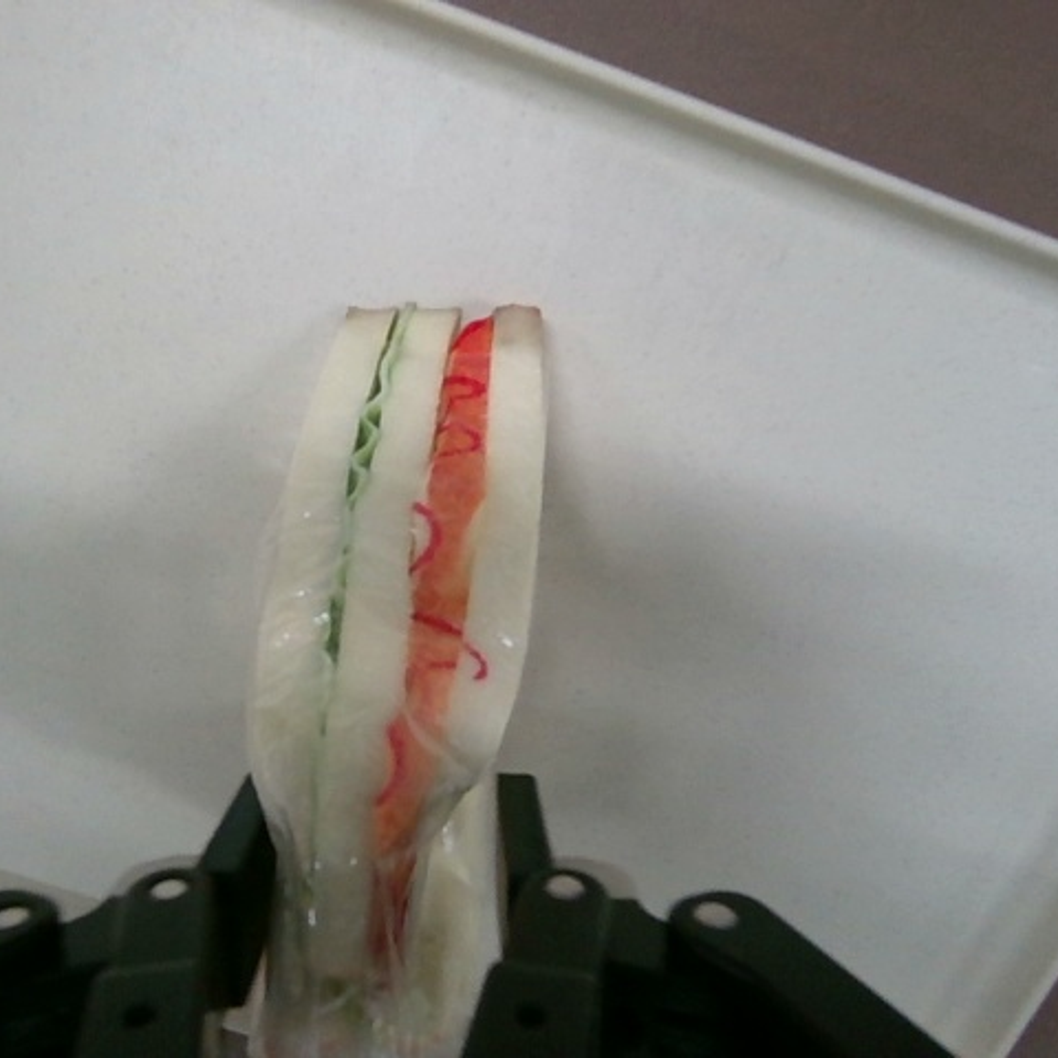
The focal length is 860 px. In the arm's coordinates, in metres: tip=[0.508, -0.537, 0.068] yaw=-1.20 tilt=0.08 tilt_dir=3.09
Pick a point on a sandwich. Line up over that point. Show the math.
Sandwich: pixel (406, 642)
Going straight down, the gripper lands at: (394, 814)
Gap right in the picture ≈ 0.005 m
Gap up in the picture ≈ 0.040 m
Picture right, in the arm's axes = (cos(yaw), sin(yaw)) = (cos(-1.20), sin(-1.20)) = (0.362, -0.932)
Picture up, in the arm's axes = (-sin(yaw), cos(yaw)) = (0.932, 0.362)
Move = gap right * picture right + gap up * picture up = 0.005 * (0.362, -0.932) + 0.040 * (0.932, 0.362) = (0.039, 0.010) m
Target = tip + move = (0.508, -0.537) + (0.039, 0.010) = (0.547, -0.527) m
Distance to move = sqrt(0.039^2 + 0.010^2) = 0.040 m
Lined up to begin with (within 0.02 m)? 0.040 >= 0.02, so no
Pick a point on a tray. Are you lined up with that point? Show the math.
Tray: pixel (9, 333)
Going straight down, the gripper lands at: (394, 814)
Gap right in the picture ≈ -0.097 m
Gap up in the picture ≈ 0.090 m
Picture right, in the arm's axes = (cos(yaw), sin(yaw)) = (cos(-1.20), sin(-1.20)) = (0.362, -0.932)
Picture up, in the arm's axes = (-sin(yaw), cos(yaw)) = (0.932, 0.362)
Move = gap right * picture right + gap up * picture up = -0.097 * (0.362, -0.932) + 0.090 * (0.932, 0.362) = (0.049, 0.123) m
Target = tip + move = (0.508, -0.537) + (0.049, 0.123) = (0.557, -0.414) m
Distance to move = sqrt(0.049^2 + 0.123^2) = 0.132 m
Lined up (within 0.02 m)? 0.132 >= 0.02, so no
